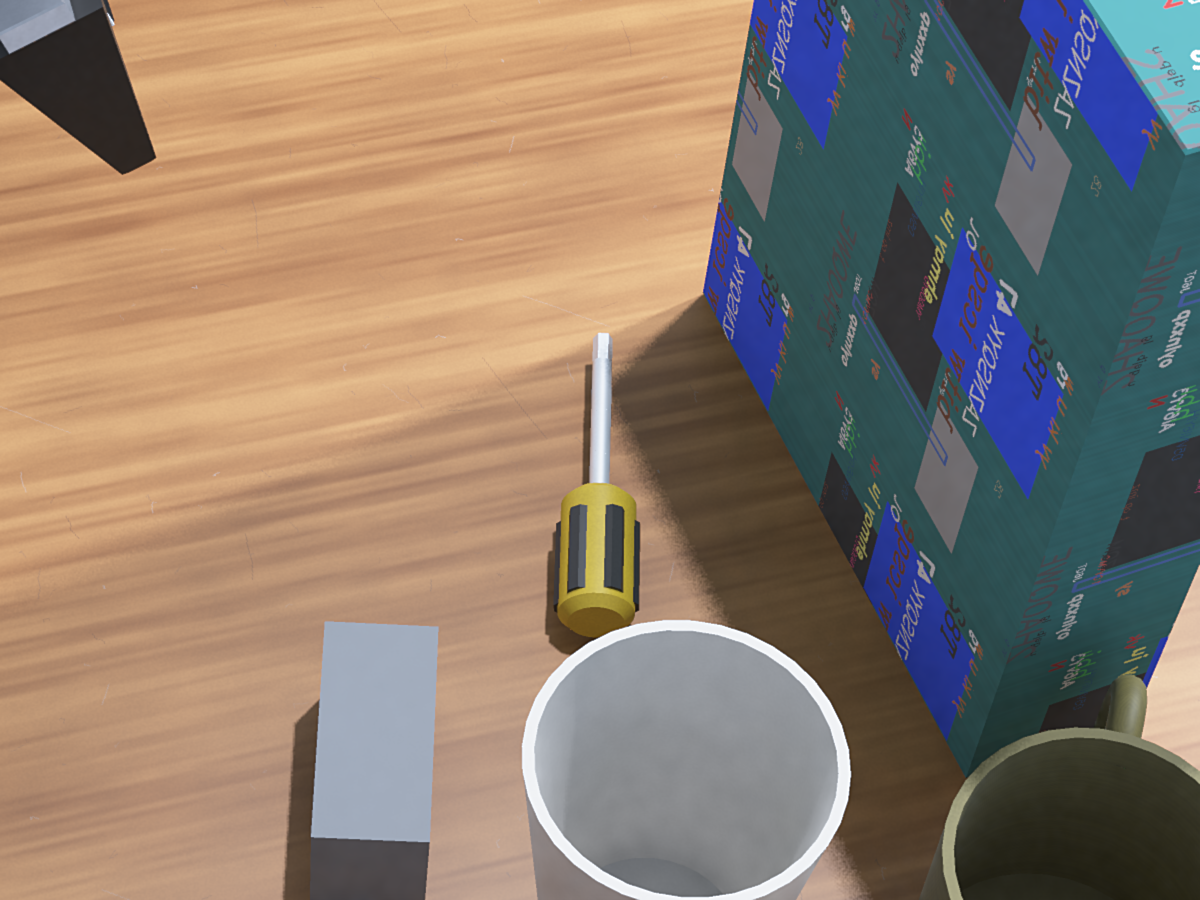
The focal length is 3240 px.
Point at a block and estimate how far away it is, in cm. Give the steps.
Position in the image: (374, 762)
Opposite edges: (316, 760), (432, 765)
Size in the image = sqrt((432 - 316)**2 + (765 - 760)**2) = 116 px
Physical size ~ 3.2 cm
Distance = focal length * physical size / size in the image = 3240 * 3.2 / 116 = 89.4 cm
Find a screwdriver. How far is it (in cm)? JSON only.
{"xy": [598, 529], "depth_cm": 95.5}
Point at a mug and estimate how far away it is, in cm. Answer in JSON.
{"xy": [1075, 816], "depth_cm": 89.5}
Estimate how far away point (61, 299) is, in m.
1.02
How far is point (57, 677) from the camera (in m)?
0.94
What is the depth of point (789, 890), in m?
0.81
